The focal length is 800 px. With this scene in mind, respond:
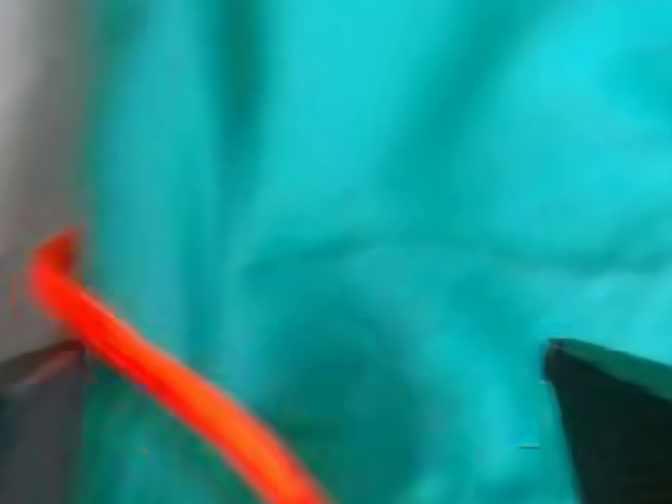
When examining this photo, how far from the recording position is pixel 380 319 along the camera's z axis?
120mm

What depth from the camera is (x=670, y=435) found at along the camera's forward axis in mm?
76

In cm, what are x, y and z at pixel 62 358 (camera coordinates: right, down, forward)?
(-2.9, 1.1, 8.3)

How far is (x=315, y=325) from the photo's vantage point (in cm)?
11.6

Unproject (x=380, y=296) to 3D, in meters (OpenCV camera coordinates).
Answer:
(0.007, 0.007, 0.121)

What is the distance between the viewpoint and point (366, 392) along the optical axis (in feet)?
0.37

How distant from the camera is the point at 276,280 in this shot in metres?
0.12

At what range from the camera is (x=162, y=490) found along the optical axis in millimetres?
93

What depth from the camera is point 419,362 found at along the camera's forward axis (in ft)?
0.39

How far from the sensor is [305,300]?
11.7 cm

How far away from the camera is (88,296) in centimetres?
10.1

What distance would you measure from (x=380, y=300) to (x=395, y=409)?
17 mm

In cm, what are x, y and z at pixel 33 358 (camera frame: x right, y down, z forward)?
(-3.3, 1.2, 8.5)
